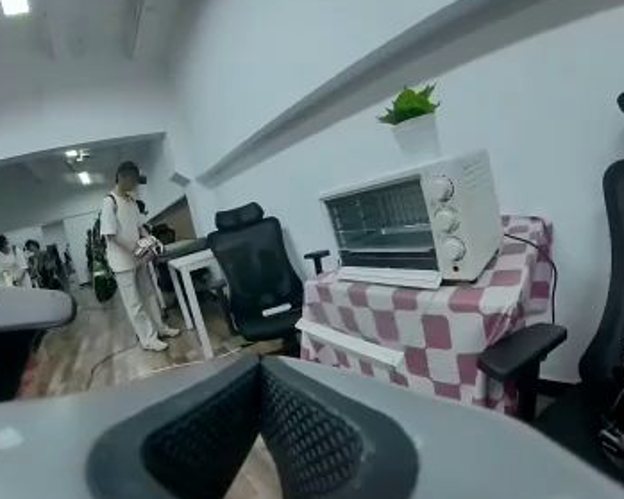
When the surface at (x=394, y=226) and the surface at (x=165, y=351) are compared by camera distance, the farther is the surface at (x=165, y=351).
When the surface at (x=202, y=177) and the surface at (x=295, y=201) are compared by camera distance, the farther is the surface at (x=202, y=177).
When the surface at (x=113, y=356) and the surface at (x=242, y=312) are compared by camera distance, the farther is the surface at (x=113, y=356).
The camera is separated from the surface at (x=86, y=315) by 3.18 m.
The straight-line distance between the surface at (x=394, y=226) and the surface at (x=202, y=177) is 2.39 m.
